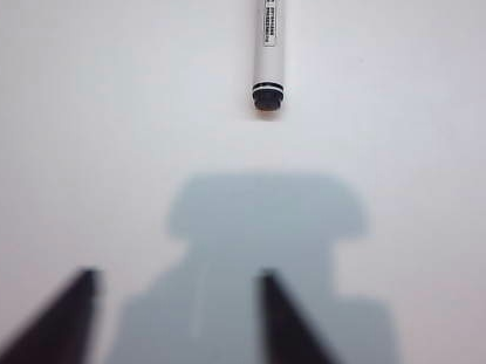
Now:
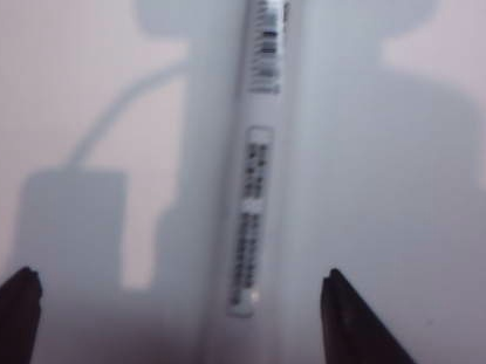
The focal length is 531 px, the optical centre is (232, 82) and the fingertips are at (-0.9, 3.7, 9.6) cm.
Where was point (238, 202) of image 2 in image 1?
[264, 4]
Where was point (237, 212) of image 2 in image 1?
[264, 8]
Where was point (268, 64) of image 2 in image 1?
out of view
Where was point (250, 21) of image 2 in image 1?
out of view
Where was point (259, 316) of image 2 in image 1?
[277, 46]
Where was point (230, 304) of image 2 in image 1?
[264, 42]
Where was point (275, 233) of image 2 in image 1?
[282, 16]
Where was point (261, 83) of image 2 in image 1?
out of view
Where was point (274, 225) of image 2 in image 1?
[281, 13]
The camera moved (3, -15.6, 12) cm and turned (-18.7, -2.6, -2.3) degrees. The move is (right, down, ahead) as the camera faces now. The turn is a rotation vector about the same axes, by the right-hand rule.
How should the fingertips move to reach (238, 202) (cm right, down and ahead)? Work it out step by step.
In image 1: (264, 4)
Lens distortion: small
With the camera's turn undone = (264, 4) rotated by (18.7, 2.6, 2.3) degrees = (301, -188)
Parallax in y = -188 - 202 = -390 px
Pixels from centre = -188 - 82 = -270 px
Depth = (focal length * move down - pixels from centre * move ahead) / parallax = (531 * (-15.6) - (-270) * 12) / (-390) = (-8283.6 - (-3240)) / (-390) = -5043.6 / (-390) = 12.9 cm
Right of the camera = (x - centre x) * depth / focal length = (238 - 232) * 12.9 / 531 = 0.1 cm
Down from the camera = (y - centre y) * depth / focal length = (202 - 82) * 12.9 / 531 = 2.9 cm
From the fingertips = (right, down, depth) - fingertips = (0.1, 2.9, 12.9) - (-0.9, 3.7, 9.6) = (1.0, -0.8, 3.3) cm
Between the fingers? no
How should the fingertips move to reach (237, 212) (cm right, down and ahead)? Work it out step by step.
In image 1: (264, 8)
Lens distortion: small
With the camera's turn undone = (264, 8) rotated by (18.7, 2.6, 2.3) degrees = (300, -183)
Parallax in y = -183 - 212 = -395 px
Pixels from centre = -183 - 82 = -265 px
Depth = (focal length * move down - pixels from centre * move ahead) / parallax = (531 * (-15.6) - (-265) * 12) / (-395) = (-8283.6 - (-3180)) / (-395) = -5103.6 / (-395) = 12.9 cm
Right of the camera = (x - centre x) * depth / focal length = (237 - 232) * 12.9 / 531 = 0.1 cm
Down from the camera = (y - centre y) * depth / focal length = (212 - 82) * 12.9 / 531 = 3.2 cm
From the fingertips = (right, down, depth) - fingertips = (0.1, 3.2, 12.9) - (-0.9, 3.7, 9.6) = (1.0, -0.5, 3.3) cm
Between the fingers? no
